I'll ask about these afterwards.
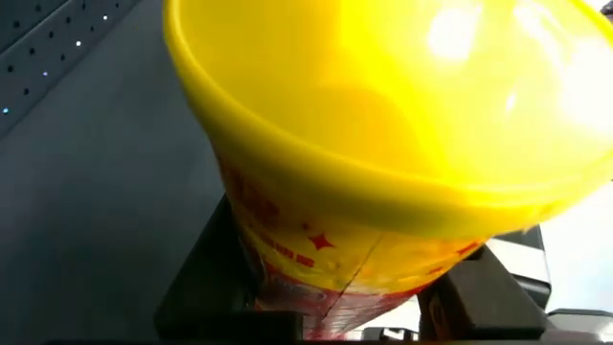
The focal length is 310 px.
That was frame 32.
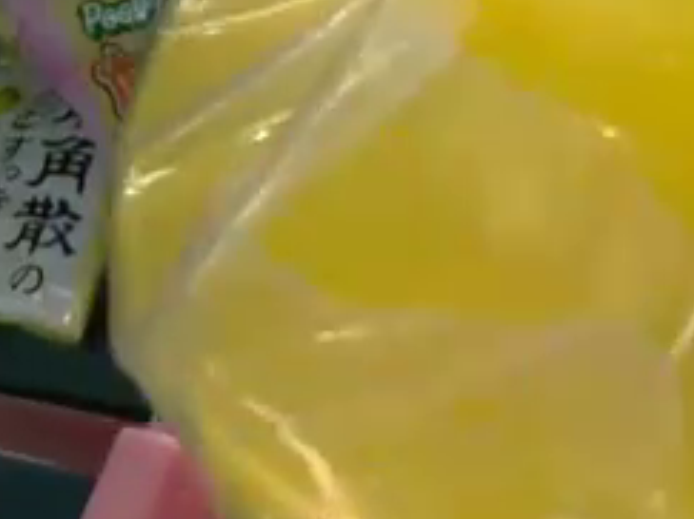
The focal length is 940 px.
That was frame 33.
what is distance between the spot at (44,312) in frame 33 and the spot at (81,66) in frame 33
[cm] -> 15.8cm
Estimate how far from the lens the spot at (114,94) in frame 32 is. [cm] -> 31.2cm
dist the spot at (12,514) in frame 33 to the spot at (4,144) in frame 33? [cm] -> 53.9cm
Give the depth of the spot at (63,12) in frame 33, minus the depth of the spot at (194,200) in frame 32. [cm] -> 10.4cm
